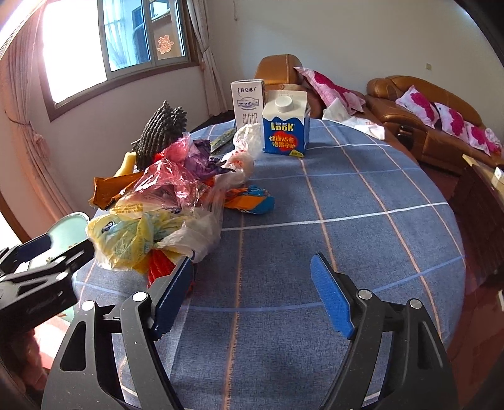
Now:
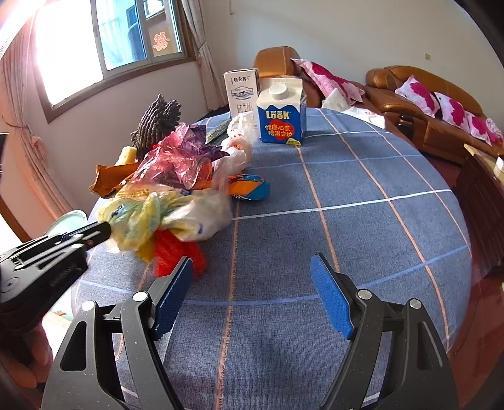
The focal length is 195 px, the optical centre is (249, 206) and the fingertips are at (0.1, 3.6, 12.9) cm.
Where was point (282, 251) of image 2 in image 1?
[285, 261]
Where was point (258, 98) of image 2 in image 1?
[263, 109]
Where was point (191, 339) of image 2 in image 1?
[200, 343]
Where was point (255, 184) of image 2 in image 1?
[259, 199]
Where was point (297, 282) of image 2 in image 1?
[299, 290]
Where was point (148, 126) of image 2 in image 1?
[154, 132]
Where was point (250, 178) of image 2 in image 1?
[254, 192]
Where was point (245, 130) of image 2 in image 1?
[250, 142]
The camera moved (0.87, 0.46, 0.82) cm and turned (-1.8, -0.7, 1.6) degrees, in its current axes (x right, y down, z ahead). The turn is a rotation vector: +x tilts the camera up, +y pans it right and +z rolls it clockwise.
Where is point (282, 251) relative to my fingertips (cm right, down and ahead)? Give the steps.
Match in image 1: (285, 261)
Lens distortion: small
Corrected for the turn = (285, 261) rotated by (1.8, 0.7, -1.6) degrees = (289, 254)
Disparity in x = 289 − 282 = 7 px, too small to triangulate
Depth by eye ≈ 16.9 cm
Right of the camera = (x − centre x) × depth / focal length = (282 − 249) × 16.9 / 195 = 2.9 cm
Down from the camera = (y − centre y) × depth / focal length = (251 − 206) × 16.9 / 195 = 3.9 cm
From the fingertips = (right, down, depth) − fingertips = (2.9, 3.9, 16.9) − (0.1, 3.6, 12.9) = (2.8, 0.3, 4.0) cm
If I closed now, would that point be between the fingertips? no
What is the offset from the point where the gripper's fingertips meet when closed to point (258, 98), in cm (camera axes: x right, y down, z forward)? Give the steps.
Match in image 1: (263, 109)
Lens distortion: too large to triangulate
Depth by eye ≈ 28.5 cm
Right of the camera ≈ 1.5 cm
Down from the camera ≈ -17.8 cm
From the fingertips = (right, down, depth) − fingertips = (1.5, -17.8, 28.5) − (0.1, 3.6, 12.9) = (1.4, -21.4, 15.6) cm
If I closed now, would that point be between the fingertips? no
